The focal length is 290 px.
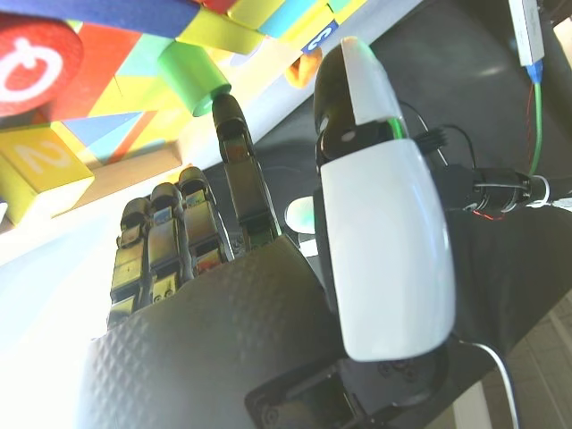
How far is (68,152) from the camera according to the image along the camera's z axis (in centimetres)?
11.1

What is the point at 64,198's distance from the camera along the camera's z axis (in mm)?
113

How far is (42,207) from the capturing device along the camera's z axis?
0.345 feet
